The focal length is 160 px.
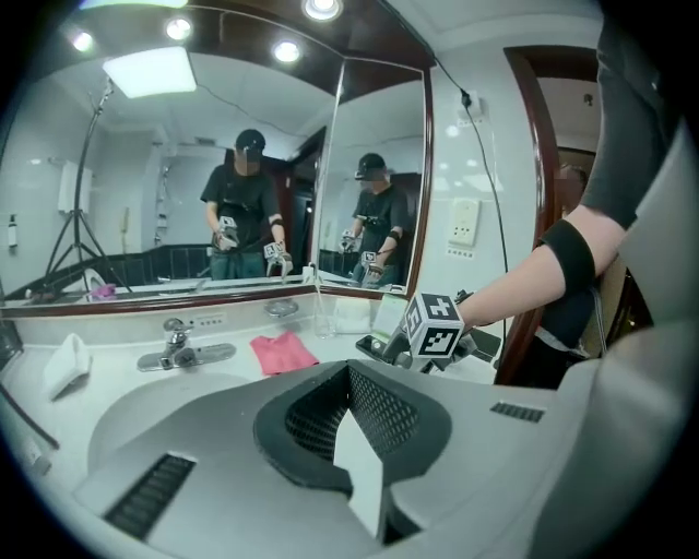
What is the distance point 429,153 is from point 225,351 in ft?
3.059

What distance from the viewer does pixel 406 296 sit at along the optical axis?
619 millimetres

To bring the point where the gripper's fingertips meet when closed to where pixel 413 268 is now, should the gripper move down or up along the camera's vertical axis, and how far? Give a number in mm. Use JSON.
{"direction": "up", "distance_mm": 84}

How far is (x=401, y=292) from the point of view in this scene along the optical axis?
624mm

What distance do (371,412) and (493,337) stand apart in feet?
1.831

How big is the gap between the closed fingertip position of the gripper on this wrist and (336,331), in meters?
0.454

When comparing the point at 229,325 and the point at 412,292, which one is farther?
the point at 412,292

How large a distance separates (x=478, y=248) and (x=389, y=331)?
401 millimetres

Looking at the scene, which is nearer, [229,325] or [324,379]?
[324,379]

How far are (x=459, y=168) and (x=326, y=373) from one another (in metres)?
0.676

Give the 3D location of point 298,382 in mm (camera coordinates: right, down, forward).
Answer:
(-25, 57, 77)

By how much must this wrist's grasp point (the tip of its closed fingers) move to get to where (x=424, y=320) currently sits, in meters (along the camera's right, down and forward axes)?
(0.098, 0.007, 0.096)

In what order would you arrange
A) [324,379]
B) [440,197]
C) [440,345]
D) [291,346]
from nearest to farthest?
[324,379], [440,345], [291,346], [440,197]

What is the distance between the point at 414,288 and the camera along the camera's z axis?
60.8cm

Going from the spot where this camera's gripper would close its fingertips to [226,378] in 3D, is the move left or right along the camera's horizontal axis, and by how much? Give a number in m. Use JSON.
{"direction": "left", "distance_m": 0.280}

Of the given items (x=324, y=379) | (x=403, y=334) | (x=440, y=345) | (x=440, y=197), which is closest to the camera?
(x=324, y=379)

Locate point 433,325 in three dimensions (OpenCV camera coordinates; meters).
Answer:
(0.117, 0.067, 0.201)

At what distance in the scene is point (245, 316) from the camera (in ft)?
1.524

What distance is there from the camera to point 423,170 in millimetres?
519

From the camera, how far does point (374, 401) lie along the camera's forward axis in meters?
0.076

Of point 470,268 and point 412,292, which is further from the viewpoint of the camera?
point 412,292

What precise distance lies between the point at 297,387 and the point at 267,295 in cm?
48.3

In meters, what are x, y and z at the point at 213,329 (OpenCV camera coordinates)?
(-0.400, 0.161, 0.406)

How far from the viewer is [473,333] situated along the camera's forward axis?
1.453 ft

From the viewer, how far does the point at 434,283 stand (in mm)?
554

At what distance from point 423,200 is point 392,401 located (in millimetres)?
637

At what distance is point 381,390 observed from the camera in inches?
2.85
